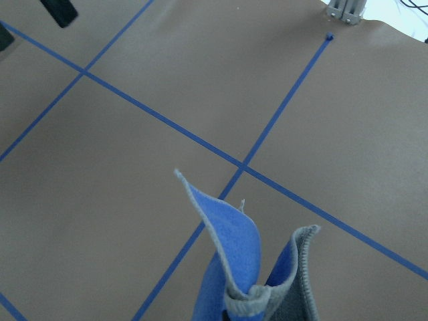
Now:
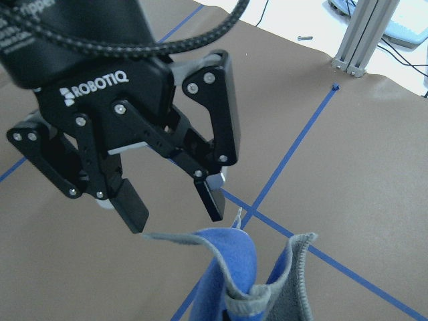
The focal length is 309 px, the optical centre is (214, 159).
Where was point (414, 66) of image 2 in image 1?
[420, 7]
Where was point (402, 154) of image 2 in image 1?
[396, 103]
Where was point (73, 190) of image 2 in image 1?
moved
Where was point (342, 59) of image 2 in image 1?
[336, 6]
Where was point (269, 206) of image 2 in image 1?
[261, 162]
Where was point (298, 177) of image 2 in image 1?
[289, 132]
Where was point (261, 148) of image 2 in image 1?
[252, 105]
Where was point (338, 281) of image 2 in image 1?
[324, 229]
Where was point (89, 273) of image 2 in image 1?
[94, 229]
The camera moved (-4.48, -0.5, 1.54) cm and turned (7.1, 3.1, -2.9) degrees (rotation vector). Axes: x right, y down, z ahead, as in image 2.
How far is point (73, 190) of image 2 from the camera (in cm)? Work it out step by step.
Match in image 1: it moved, so can't triangulate
Depth ≈ 20.9 cm
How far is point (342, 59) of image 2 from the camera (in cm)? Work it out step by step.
Match in image 1: (336, 6)
Lens distortion: small
With the camera's turn undone = (336, 6) rotated by (-7.1, -3.1, 2.9) degrees = (318, 59)
Disparity in x = 318 − 342 = -24 px
Pixels from centre = 318 − 214 = 104 px
Depth = (focal length × move right − pixels from centre × move ahead) ÷ disparity = (309 × (-4.48) − 104 × 1.54) ÷ (-24) = (-1384.32 − 160.16) ÷ (-24) = -1544.48 ÷ (-24) = 64.4 cm
